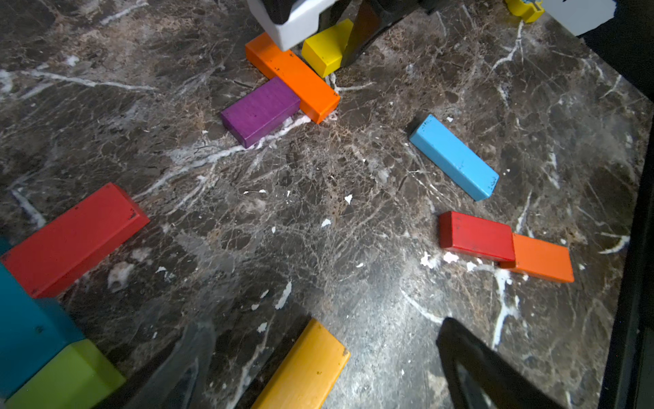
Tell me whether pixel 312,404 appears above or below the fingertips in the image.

below

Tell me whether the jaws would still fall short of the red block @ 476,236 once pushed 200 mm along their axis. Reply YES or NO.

NO

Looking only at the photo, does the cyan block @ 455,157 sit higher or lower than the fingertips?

higher

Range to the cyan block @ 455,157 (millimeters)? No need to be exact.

212 mm

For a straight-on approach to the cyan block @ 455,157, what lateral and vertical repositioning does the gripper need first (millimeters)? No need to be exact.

right by 124 mm / up by 24 mm

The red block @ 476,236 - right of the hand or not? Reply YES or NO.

YES

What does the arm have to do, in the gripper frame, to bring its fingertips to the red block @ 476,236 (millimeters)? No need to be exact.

right by 129 mm / down by 24 mm / forward by 95 mm

